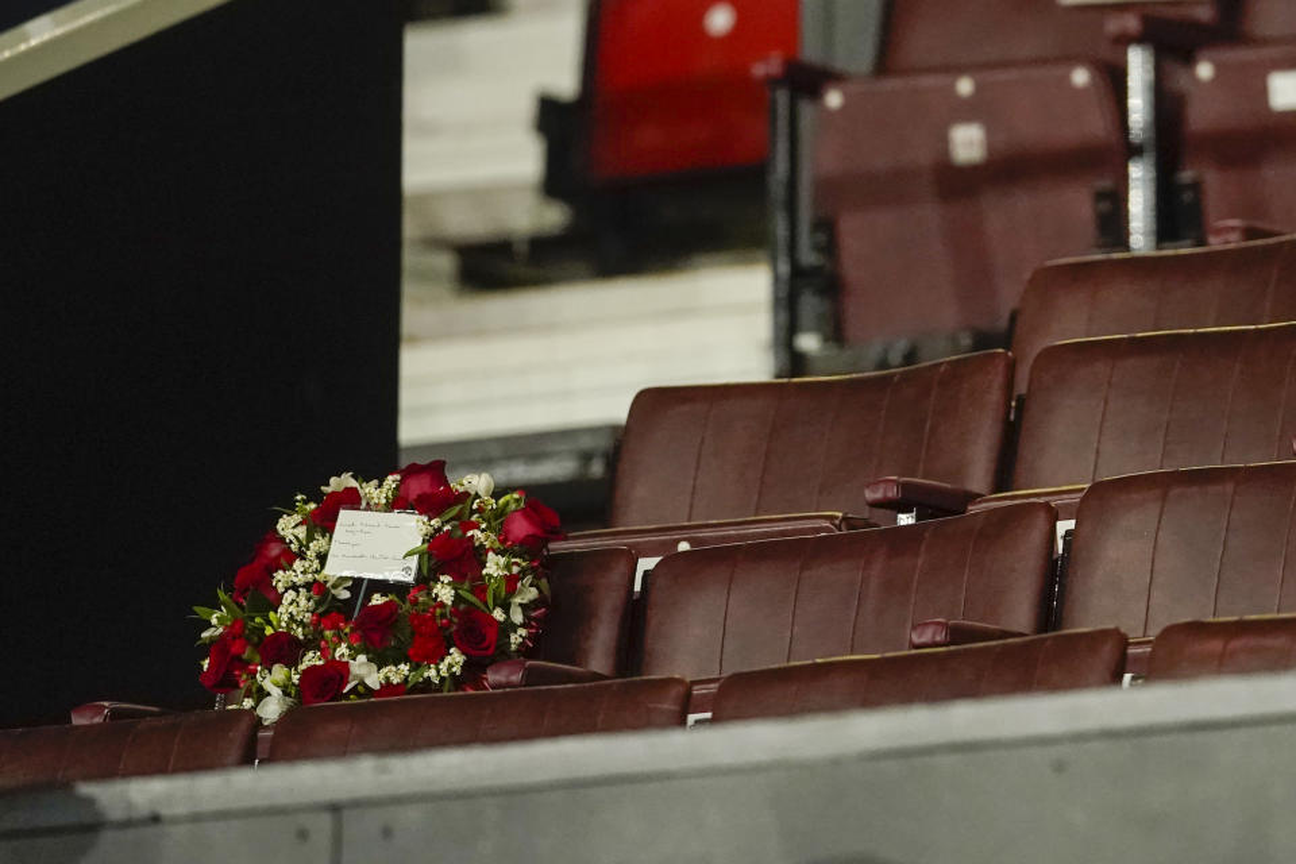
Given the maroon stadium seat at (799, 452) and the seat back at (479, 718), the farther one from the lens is the maroon stadium seat.
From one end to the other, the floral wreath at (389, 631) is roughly 0.5 m.
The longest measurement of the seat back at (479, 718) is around 0.4 m.
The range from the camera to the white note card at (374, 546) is 4.6 m.
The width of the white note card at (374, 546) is 0.1 m.
